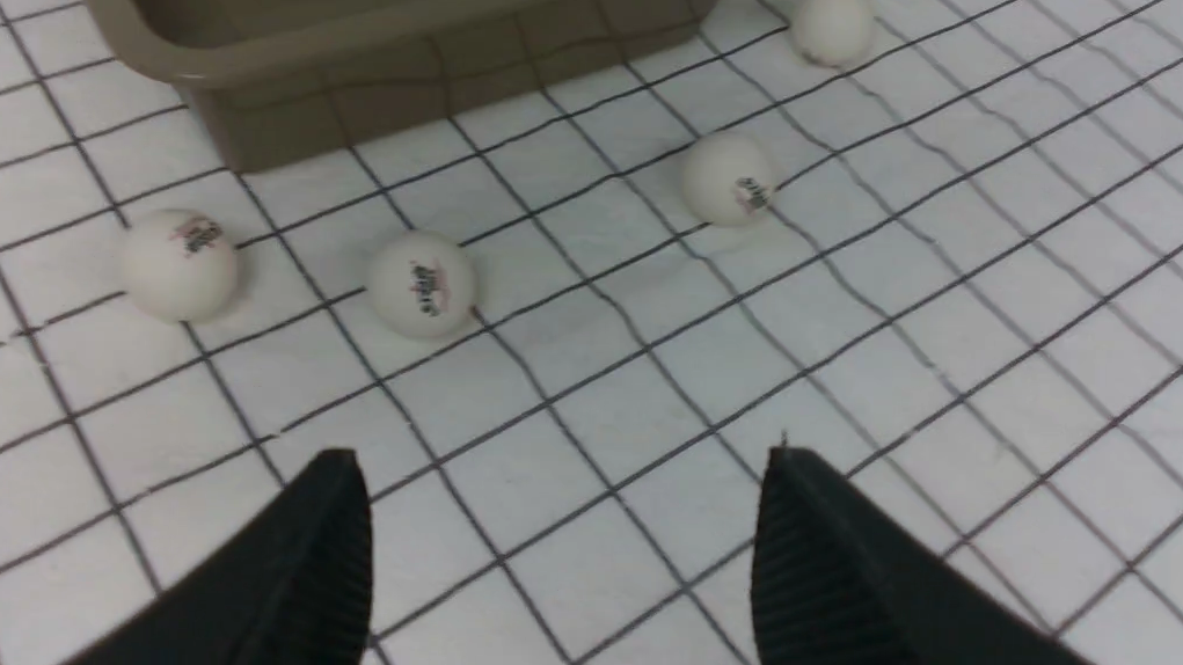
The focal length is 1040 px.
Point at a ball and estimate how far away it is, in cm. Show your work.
Pixel: (176, 257)
Edge pixels: (121, 265), (238, 265)
Span in pixels = 238 - 121 = 117 px
Physical span ≈ 3.9 cm
Distance = focal length · physical span / span in pixels = 1040 · 3.9 / 117 = 34.7 cm
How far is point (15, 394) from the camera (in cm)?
36.0
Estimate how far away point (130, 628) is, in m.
0.078
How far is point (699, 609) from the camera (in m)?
0.347
